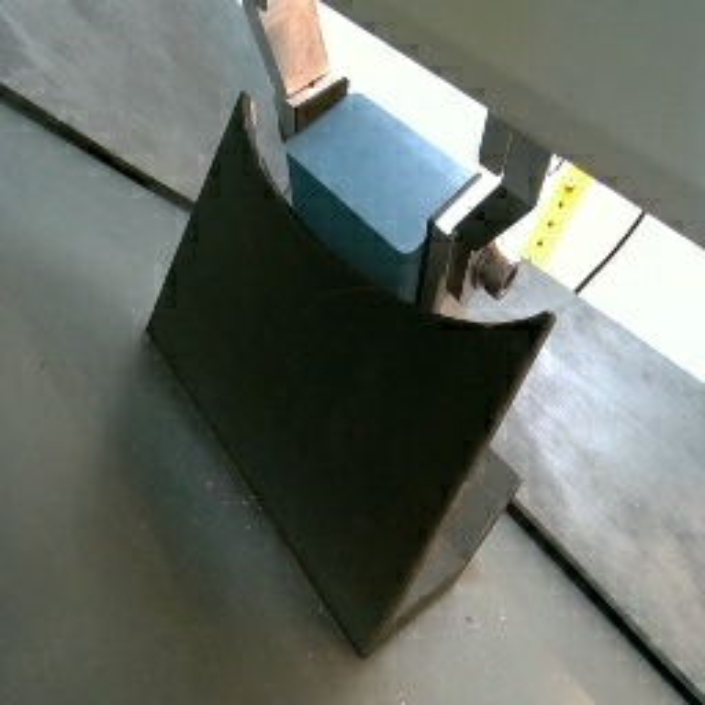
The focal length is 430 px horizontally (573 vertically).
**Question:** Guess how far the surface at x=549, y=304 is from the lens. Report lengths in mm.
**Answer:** Somewhere near 407 mm.

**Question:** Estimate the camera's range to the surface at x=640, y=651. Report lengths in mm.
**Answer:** 253 mm or so.

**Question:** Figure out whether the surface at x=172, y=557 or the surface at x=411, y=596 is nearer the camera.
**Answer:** Looks like the surface at x=172, y=557.

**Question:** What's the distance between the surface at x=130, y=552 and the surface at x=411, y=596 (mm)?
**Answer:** 77 mm

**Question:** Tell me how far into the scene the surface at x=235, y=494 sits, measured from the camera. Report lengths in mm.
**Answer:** 121 mm from the camera.

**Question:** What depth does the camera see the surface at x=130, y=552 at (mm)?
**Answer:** Roughly 85 mm from the viewpoint.

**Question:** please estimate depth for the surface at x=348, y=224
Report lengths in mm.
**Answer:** Around 120 mm.

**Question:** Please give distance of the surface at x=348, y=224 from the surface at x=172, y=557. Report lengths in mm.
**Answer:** Close to 76 mm.

